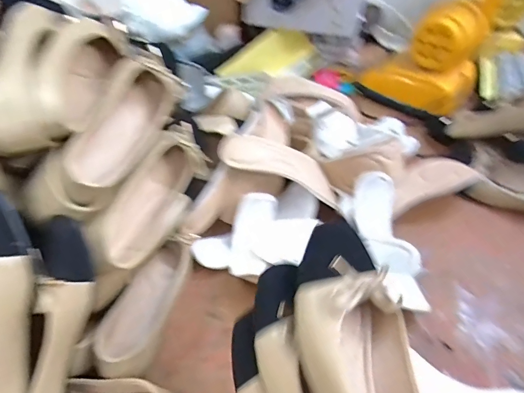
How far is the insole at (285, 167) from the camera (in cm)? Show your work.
Edges: (218, 149), (336, 197)
Real size ≈ 19.2 cm
Size in pixels = √((336 - 218)² + (197 - 149)²) = 127 px
Focal length ≈ 360 px
Distance = focal length · real size / size in pixels = 360 · 19.2 / 127 = 54.4 cm
